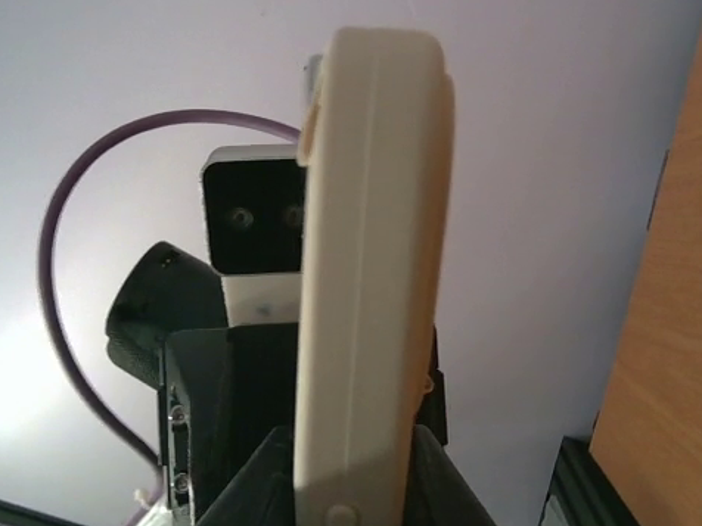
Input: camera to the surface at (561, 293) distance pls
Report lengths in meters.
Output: Approx. 0.65 m.
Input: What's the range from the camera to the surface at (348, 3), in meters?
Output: Approx. 0.65 m.
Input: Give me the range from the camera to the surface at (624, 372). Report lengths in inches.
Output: Approx. 21 in.
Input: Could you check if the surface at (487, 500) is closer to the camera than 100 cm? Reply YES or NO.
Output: YES.
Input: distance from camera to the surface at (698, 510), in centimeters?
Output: Approx. 37 cm.
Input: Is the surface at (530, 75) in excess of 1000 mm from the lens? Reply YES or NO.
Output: NO.
